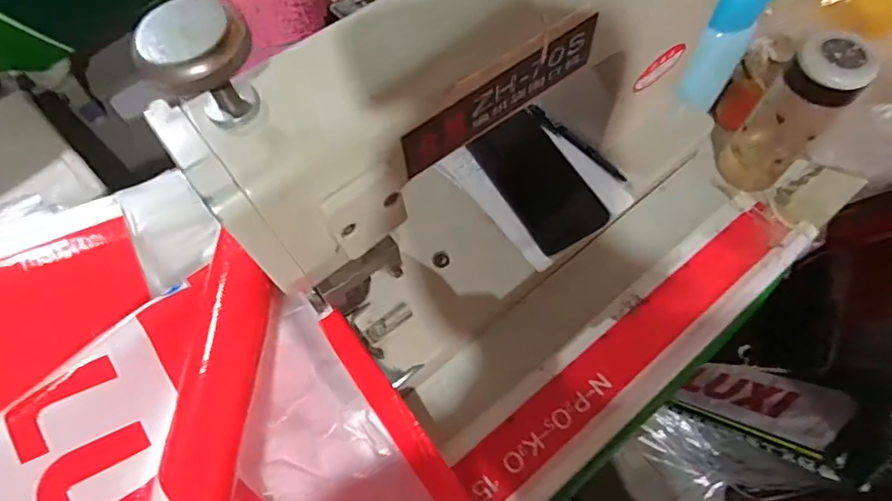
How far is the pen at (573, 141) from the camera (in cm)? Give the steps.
Opposite edges: (528, 107), (626, 181)
Physical span parallel to the image plane ~ 13.2 cm
Apparent span = sqrt((626 - 528)**2 + (181 - 107)**2) = 123 px
Focal length ~ 510 px
Depth = focal length * physical span / apparent span = 510 * 13.2 / 123 = 54.7 cm
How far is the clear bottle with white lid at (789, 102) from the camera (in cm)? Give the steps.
Opposite edges: (858, 37), (724, 180)
Physical span parallel to the image plane ~ 19.6 cm
Apparent span = sqrt((858 - 724)**2 + (180 - 37)**2) = 196 px
Depth = focal length * physical span / apparent span = 510 * 19.6 / 196 = 51.0 cm
